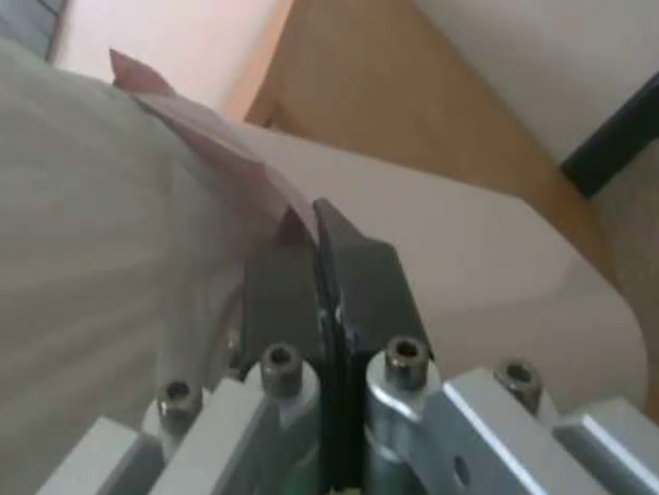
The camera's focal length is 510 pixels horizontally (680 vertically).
**Question:** I'm trying to tell which is farther from the camera, pixel (276,387) or pixel (567,213).
**Answer:** Looks like pixel (567,213).

**Question:** From where this photo was taken, how far away is pixel (502,477)?
**Answer:** Around 7.3 cm.

**Question:** How far is pixel (264,22) from me, looking through this camera?
**Answer:** 64.8 cm.

**Question:** Find the depth of pixel (426,8).
**Answer:** Approximately 62.9 cm.

